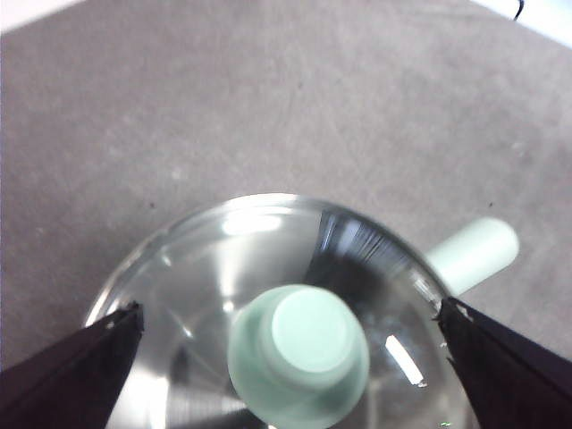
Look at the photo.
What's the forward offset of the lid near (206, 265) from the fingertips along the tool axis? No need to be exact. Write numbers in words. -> Forty-nine millimetres.
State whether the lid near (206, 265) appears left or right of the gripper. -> Left.
